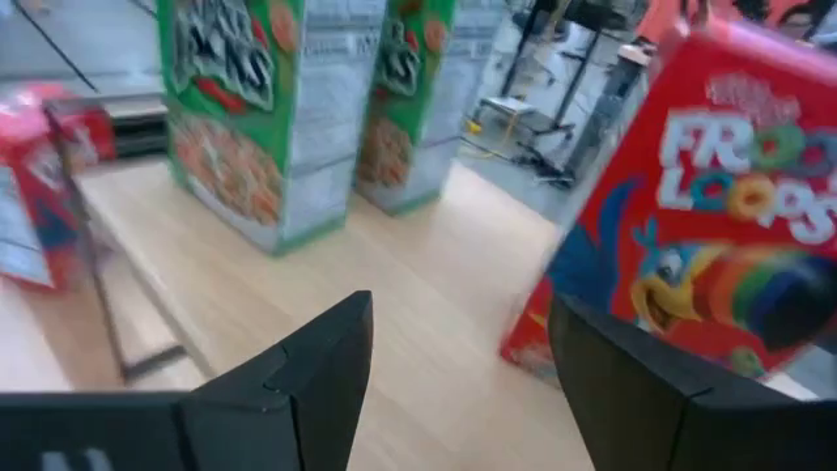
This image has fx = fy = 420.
Q: How far left or right should I steer the arm to line up with the green cereal box at (268, 59), in metres?
A: 0.06 m to the left
Q: does the gripper need to shift left to line up with the red cereal box at (696, 255)
A: No
Q: would 0.03 m of forward travel leave the gripper short of the red cereal box at (696, 255)
A: No
Q: how far forward must the claw go to be level with the green cereal box at (268, 59)
In metres, please.
A: ~0.05 m
